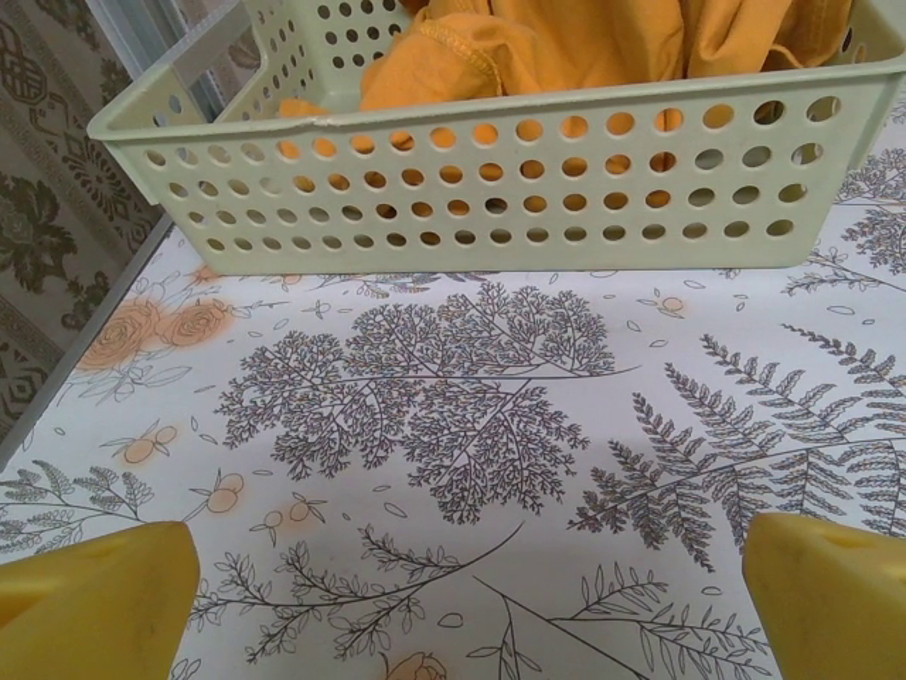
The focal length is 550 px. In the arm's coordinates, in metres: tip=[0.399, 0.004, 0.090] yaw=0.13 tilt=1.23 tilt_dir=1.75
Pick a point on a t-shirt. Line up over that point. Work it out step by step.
T-shirt: pixel (566, 44)
Spot straight below the gripper: (509, 659)
Offset right in the picture ≈ 0.052 m
Offset up in the picture ≈ 0.249 m
Picture right, in the arm's axes = (cos(yaw), sin(yaw)) = (cos(0.13), sin(0.13)) = (0.992, 0.130)
Picture up, in the arm's axes = (-sin(yaw), cos(yaw)) = (-0.130, 0.992)
Move = offset right × picture right + offset up × picture up = 0.052 × (0.992, 0.130) + 0.249 × (-0.130, 0.992) = (0.019, 0.254) m
New position = tip + move = (0.399, 0.004) + (0.019, 0.254) = (0.418, 0.258) m
Length of the move = √(0.019² + 0.254²) = 0.255 m
Lined up already (within 0.02 m)? 0.255 ≥ 0.02, so no
